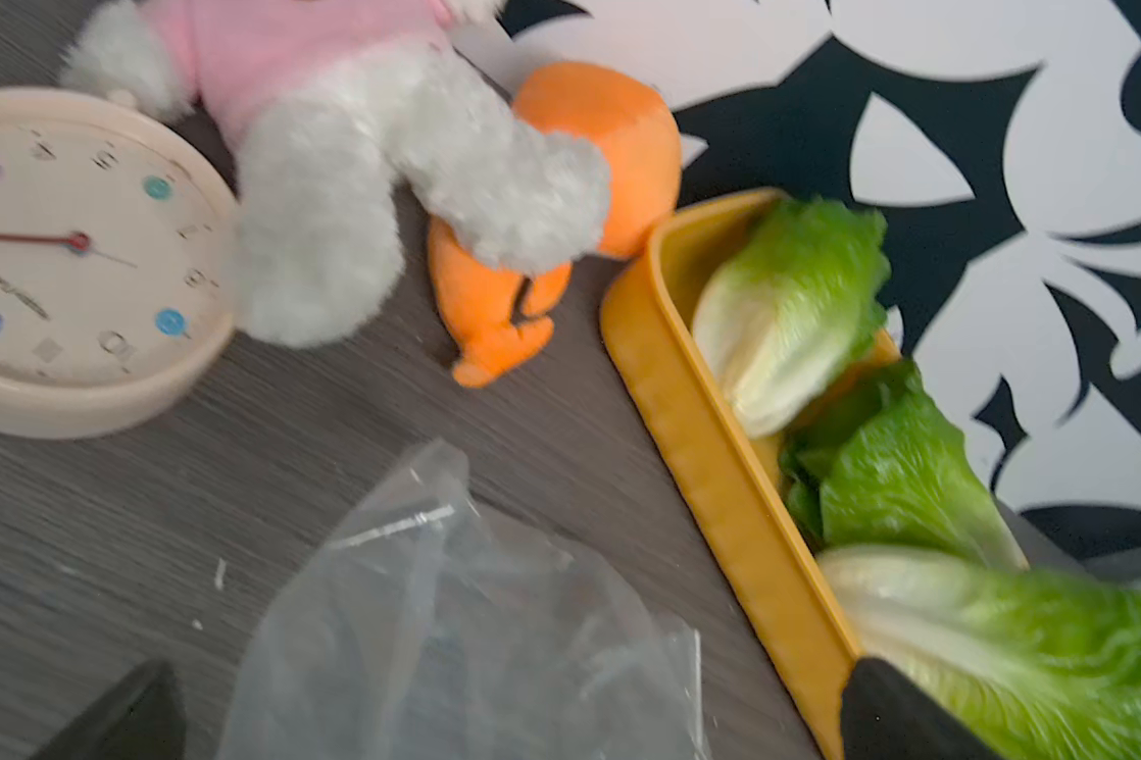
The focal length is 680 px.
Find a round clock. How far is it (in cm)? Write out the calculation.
Pixel: (42, 219)
Edges: (37, 436), (43, 89)
Size in pixels = sqrt((43 - 37)^2 + (436 - 89)^2) = 347 px
Actual size: about 12.1 cm
Distance from the camera = focal length * actual size / size in pixels = 680 * 12.1 / 347 = 23.7 cm
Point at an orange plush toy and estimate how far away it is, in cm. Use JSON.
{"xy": [586, 100], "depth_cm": 37.4}
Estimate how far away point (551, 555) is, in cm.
34.1
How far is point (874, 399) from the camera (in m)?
0.46
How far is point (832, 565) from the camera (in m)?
0.40
